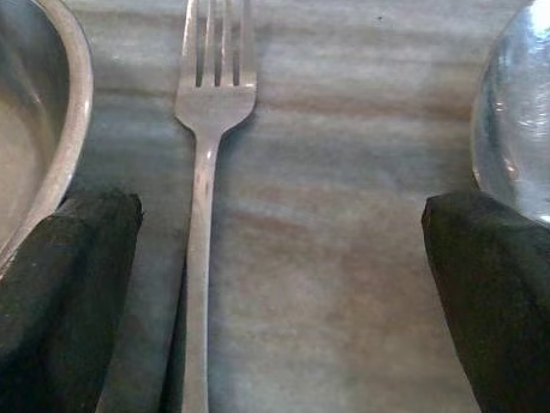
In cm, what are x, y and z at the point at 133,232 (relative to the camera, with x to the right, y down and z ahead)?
(-2.8, 0.5, 9.5)

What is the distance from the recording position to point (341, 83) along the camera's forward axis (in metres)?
0.137

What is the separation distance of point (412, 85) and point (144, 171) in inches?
3.01

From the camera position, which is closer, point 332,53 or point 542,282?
point 542,282

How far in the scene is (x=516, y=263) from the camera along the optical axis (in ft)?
0.234

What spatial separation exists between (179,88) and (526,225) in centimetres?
9.4

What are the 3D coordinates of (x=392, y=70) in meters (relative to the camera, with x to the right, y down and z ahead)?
(0.033, -0.039, 0.140)

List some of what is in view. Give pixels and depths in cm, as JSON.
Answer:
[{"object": "slim stainless-steel fork", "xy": [207, 193], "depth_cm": 11.4}, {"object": "steel spoon", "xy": [549, 120], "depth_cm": 11.4}]

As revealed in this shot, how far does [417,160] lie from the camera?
121 millimetres

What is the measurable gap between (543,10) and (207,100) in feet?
0.285

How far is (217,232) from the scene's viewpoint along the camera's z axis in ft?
0.361

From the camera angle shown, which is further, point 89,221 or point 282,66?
point 282,66

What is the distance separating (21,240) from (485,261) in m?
0.074

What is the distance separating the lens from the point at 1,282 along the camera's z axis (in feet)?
0.207

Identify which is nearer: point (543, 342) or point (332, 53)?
point (543, 342)

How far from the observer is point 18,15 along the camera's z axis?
11.9 centimetres

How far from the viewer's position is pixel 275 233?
11.0 cm

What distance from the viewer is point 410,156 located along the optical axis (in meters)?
0.121
